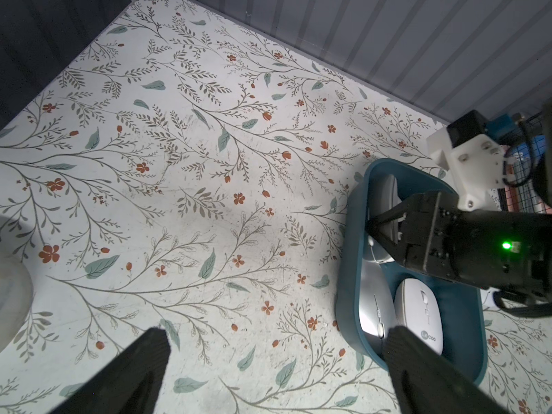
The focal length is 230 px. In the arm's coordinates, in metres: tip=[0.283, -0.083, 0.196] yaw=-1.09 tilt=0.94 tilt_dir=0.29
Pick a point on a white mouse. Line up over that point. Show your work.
White mouse: at (415, 304)
Going straight down, the gripper lands at: (231, 330)
Gap right in the image ≈ 0.227 m
Gap up in the image ≈ 0.026 m
Image right, in the arm's axes = (cos(yaw), sin(yaw)) = (cos(-1.09), sin(-1.09)) = (0.462, -0.887)
Image up, in the arm's axes = (-sin(yaw), cos(yaw)) = (0.887, 0.462)
Move = gap right × image right + gap up × image up = 0.227 × (0.462, -0.887) + 0.026 × (0.887, 0.462) = (0.128, -0.189) m
Goal = tip + move = (0.283, -0.083) + (0.128, -0.189) = (0.411, -0.272) m
Length of the move = √(0.128² + (-0.189)²) = 0.228 m
Lined up before moving (within 0.02 m)? 0.228 ≥ 0.02, so no
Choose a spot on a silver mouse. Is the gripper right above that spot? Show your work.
Silver mouse: at (376, 301)
Going straight down, the gripper lands at: (231, 330)
Gap right in the image ≈ 0.170 m
Gap up in the image ≈ 0.029 m
Image right, in the arm's axes = (cos(yaw), sin(yaw)) = (cos(-1.09), sin(-1.09)) = (0.462, -0.887)
Image up, in the arm's axes = (-sin(yaw), cos(yaw)) = (0.887, 0.462)
Move = gap right × image right + gap up × image up = 0.170 × (0.462, -0.887) + 0.029 × (0.887, 0.462) = (0.104, -0.137) m
Goal = tip + move = (0.283, -0.083) + (0.104, -0.137) = (0.387, -0.220) m
Length of the move = √(0.104² + (-0.137)²) = 0.172 m
Lined up (within 0.02 m)? 0.172 ≥ 0.02, so no
